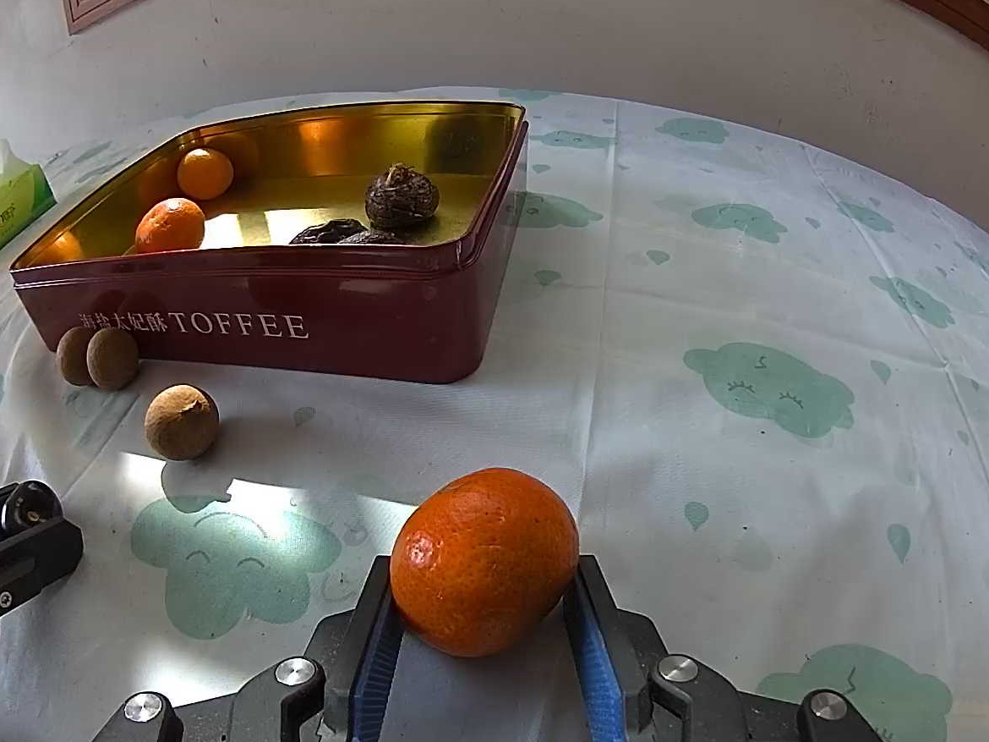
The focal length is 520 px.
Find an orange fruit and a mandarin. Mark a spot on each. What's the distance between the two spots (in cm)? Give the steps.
Orange fruit: at (483, 558), depth ≈ 9.3 cm
Mandarin: at (201, 173), depth ≈ 27.0 cm
Offset across the image ≈ 26.7 cm
Depth offset = 27.0 − 9.3 = 17.7 cm
Total distance = √(offset across the image² + depth offset²) = √(26.7² + 17.7²) = 32.0 cm
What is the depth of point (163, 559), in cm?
13.1
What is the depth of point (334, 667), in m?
0.078
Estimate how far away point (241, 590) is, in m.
0.126
